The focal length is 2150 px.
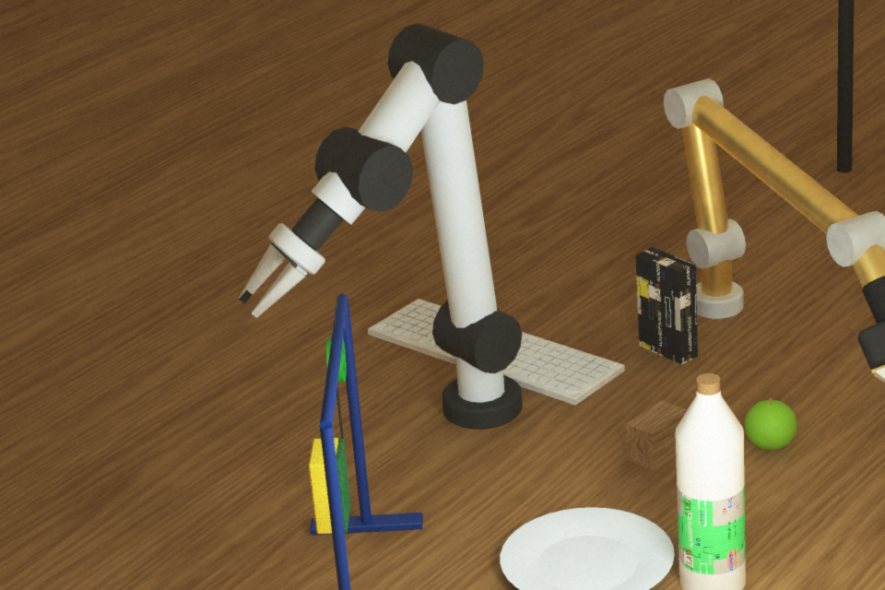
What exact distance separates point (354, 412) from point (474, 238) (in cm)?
35.4

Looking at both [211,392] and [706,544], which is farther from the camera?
[211,392]

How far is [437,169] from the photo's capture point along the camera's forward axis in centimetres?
310.8

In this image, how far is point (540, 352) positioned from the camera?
3462 millimetres

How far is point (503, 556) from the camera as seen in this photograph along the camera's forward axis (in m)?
2.948

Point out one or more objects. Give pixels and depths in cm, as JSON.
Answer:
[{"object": "box", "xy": [666, 305], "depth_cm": 340.0}, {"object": "block", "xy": [654, 435], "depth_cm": 312.4}]

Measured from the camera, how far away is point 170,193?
13.733ft

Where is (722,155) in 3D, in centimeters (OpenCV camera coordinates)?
(54.0, -27.0, 414.9)

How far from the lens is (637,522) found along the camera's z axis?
300.2cm

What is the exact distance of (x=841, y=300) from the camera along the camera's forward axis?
357.7 centimetres

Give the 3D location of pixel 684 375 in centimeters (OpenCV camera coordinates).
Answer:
(38.2, 12.7, 339.2)

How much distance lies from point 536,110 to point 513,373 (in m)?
1.137

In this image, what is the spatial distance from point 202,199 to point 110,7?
1.233m

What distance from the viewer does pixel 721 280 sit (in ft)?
11.600

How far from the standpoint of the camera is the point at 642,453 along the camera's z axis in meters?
3.152

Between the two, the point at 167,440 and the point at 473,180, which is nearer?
the point at 473,180

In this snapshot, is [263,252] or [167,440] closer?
[167,440]

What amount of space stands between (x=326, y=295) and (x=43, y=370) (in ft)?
1.661
